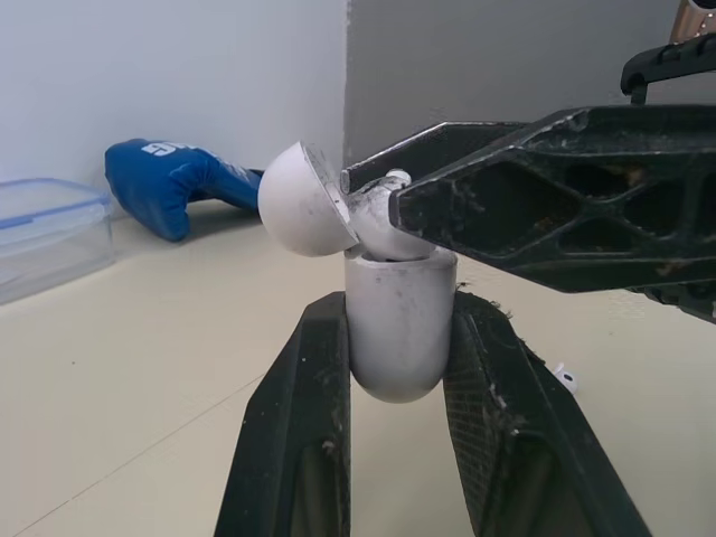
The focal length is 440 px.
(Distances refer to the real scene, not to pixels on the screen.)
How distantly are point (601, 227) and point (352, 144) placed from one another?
0.883 meters

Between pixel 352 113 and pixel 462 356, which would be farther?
pixel 352 113

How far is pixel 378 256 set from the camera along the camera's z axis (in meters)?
0.074

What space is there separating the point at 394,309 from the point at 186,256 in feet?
1.533

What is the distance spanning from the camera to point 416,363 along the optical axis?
7.7 centimetres

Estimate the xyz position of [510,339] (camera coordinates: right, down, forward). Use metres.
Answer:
(0.025, 0.011, 0.071)

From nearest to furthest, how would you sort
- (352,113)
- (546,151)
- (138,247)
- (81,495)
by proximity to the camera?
(546,151)
(81,495)
(138,247)
(352,113)

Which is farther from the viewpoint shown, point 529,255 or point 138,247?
point 138,247

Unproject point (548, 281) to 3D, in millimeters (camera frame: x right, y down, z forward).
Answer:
(29, 2, 65)

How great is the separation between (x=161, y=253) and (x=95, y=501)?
33.3 cm

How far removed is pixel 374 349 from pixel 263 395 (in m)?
0.021

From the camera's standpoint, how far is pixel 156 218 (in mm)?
502

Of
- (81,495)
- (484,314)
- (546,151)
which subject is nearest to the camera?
(546,151)

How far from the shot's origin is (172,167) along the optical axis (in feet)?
1.564

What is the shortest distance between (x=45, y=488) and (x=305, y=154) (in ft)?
0.808

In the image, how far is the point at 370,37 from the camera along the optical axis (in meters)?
0.809

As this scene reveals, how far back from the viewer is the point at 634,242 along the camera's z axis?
6.1cm

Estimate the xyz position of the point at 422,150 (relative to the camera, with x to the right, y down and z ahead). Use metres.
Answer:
(0.013, -0.024, 0.089)

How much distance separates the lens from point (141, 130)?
1.872 ft

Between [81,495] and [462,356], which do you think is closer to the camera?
[462,356]

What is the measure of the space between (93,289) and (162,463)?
0.252m

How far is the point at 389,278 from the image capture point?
0.072 metres

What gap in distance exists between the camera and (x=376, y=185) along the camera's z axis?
74mm
